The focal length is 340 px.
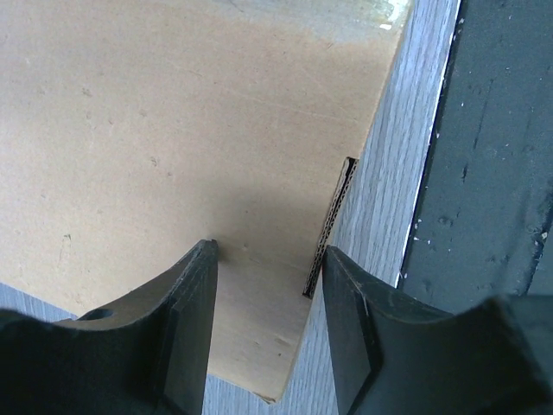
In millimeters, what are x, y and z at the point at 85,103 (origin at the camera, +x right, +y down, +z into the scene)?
(-81, -45, 142)

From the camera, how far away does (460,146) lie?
167 millimetres

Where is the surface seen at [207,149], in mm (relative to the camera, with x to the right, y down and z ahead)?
(-27, -24, 133)

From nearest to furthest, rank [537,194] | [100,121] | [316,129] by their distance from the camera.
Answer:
1. [316,129]
2. [100,121]
3. [537,194]

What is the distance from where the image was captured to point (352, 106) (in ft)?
0.384

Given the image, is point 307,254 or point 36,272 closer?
point 307,254

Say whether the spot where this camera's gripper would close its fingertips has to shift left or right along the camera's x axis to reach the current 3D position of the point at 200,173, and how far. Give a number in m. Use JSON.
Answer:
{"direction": "left", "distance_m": 0.027}

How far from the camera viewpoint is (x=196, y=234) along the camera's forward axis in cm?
14.4

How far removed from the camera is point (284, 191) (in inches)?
5.08

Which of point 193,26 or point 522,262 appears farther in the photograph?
point 522,262

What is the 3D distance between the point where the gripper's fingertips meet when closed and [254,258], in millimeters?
12

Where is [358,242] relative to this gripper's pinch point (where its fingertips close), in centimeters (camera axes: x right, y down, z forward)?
(4.9, 0.1, 4.3)

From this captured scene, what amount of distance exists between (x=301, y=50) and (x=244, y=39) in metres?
0.021

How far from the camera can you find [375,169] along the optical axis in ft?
0.592

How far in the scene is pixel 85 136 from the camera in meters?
0.146

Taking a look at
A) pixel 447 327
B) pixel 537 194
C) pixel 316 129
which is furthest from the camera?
pixel 537 194

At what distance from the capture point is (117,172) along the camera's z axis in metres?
0.147

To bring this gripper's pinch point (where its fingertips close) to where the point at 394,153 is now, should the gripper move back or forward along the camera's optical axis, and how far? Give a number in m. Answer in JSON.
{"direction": "forward", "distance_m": 0.027}

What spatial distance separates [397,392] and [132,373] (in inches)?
1.92

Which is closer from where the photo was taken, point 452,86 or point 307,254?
point 307,254

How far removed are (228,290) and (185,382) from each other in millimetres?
57

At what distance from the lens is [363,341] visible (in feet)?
0.257

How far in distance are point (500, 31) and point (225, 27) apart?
125 mm

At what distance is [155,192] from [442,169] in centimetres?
13.9

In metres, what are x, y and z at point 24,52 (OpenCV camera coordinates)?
(-0.108, -0.067, 0.144)

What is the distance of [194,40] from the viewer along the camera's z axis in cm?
12.5

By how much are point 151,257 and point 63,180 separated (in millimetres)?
54
